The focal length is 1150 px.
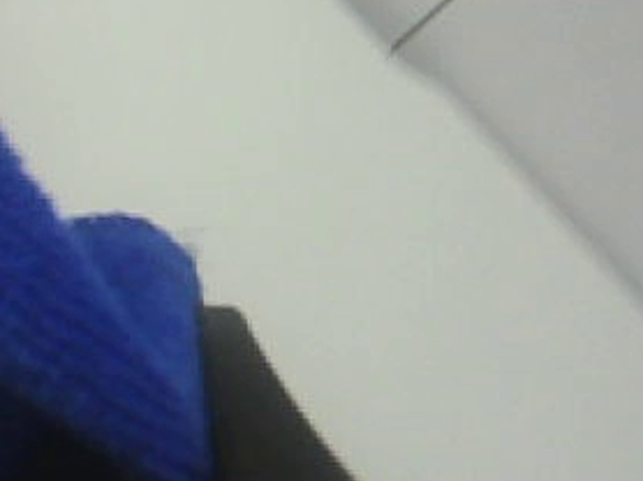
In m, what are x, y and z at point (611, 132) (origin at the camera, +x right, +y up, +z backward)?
(0.225, 0.086, -0.944)

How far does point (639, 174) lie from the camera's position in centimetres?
95.5

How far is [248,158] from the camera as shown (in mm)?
783

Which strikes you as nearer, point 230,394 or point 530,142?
point 230,394

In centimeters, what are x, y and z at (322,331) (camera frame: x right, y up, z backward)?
(0.0, -5.7, -74.9)

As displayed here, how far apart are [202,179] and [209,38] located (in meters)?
0.130

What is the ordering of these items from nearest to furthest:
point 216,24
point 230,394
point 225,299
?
point 230,394, point 225,299, point 216,24

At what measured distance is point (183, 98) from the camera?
0.769 metres

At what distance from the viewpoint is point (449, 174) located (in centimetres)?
93.3

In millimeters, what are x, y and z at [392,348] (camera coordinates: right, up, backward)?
(45, -69, -785)

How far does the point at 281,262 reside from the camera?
0.754 meters

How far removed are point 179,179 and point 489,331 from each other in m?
0.265

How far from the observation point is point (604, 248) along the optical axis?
3.283ft

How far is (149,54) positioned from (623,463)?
0.446 meters

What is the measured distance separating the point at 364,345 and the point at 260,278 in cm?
8.4

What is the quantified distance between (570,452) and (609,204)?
224mm

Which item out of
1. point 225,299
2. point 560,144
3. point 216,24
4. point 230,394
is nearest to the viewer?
point 230,394

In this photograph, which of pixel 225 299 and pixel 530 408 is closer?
pixel 225 299

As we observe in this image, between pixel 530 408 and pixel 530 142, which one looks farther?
pixel 530 142

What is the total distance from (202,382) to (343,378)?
0.646 m

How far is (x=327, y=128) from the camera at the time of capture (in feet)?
2.810

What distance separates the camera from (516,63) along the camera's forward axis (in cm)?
94.7

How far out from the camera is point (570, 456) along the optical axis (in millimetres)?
854
